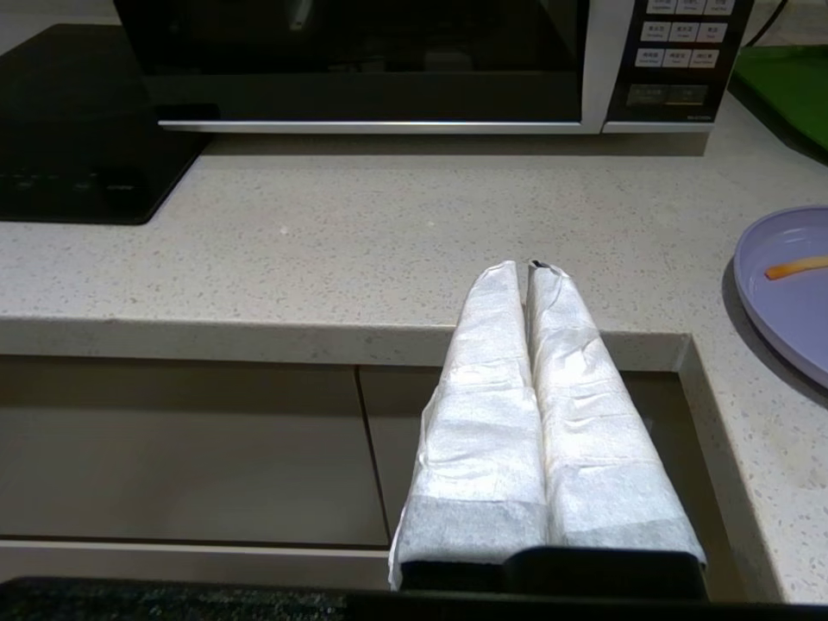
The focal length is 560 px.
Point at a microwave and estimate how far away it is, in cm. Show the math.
Position in the image: (256, 65)
Edges: (141, 67), (731, 67)
Span in pixels = 731 - 141 = 590 px
Actual span ≈ 47.3 cm
Distance = focal length · actual span / span in pixels = 560 · 47.3 / 590 = 44.9 cm
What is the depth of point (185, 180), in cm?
47.4
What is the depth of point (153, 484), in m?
0.522
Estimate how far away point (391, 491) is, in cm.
51.4
